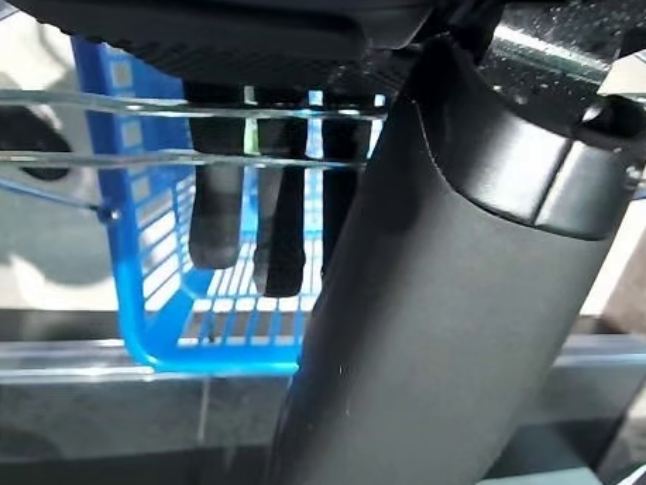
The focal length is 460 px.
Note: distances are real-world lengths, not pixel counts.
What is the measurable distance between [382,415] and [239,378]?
59.6 cm

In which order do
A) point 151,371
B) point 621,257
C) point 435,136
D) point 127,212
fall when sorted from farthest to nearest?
point 621,257, point 151,371, point 127,212, point 435,136

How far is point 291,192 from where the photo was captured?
0.524 ft

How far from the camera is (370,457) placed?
0.083 meters

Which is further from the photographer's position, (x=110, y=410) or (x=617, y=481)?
(x=617, y=481)

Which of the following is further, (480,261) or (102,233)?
(102,233)

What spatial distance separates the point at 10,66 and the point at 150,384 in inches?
16.97

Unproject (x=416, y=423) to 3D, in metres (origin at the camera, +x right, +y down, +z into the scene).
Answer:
(0.016, 0.030, 0.079)

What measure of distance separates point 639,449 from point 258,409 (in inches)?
31.13

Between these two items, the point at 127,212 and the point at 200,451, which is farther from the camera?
the point at 200,451

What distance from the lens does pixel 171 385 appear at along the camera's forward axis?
0.623 meters

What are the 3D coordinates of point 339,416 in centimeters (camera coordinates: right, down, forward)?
(0.3, 3.0, 8.2)

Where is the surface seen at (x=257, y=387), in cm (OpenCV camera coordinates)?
(-9.1, 19.9, 65.5)

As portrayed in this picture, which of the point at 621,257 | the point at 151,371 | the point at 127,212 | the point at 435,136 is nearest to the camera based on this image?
the point at 435,136

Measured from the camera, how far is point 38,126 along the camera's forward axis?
0.568m

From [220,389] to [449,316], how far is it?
624mm

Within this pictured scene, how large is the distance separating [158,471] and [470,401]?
73.2 centimetres

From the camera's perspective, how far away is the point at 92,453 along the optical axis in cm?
64.9

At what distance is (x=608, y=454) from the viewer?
92.8cm

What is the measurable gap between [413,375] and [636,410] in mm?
1028

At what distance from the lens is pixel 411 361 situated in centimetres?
7.4

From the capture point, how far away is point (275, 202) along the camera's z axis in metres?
0.159

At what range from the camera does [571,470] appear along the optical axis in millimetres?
925
